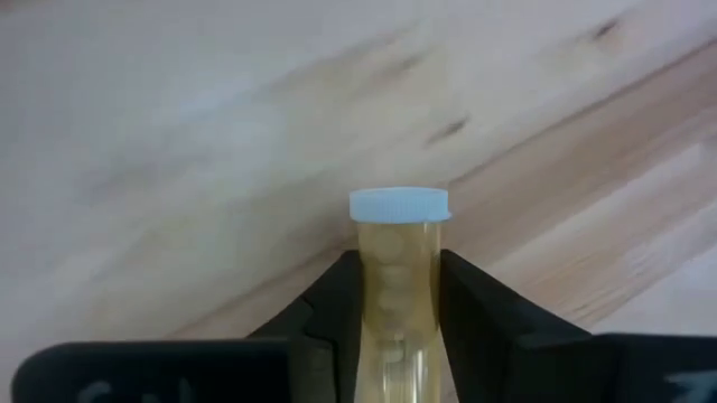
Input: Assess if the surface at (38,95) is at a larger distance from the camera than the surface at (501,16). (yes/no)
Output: no
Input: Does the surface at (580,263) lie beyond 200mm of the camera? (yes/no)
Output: no
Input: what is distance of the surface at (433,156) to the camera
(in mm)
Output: 124
